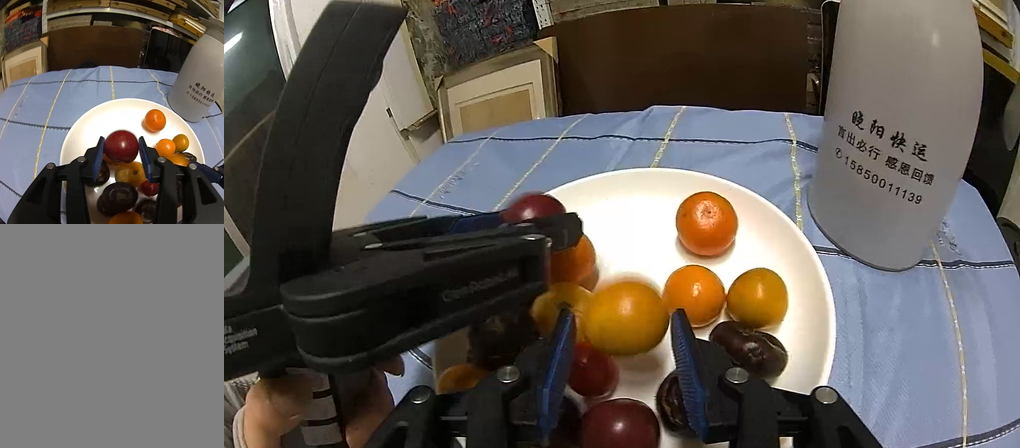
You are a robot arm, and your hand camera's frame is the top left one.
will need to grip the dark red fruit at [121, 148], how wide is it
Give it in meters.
About 0.036 meters
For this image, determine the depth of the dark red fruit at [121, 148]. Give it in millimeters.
About 96 millimeters
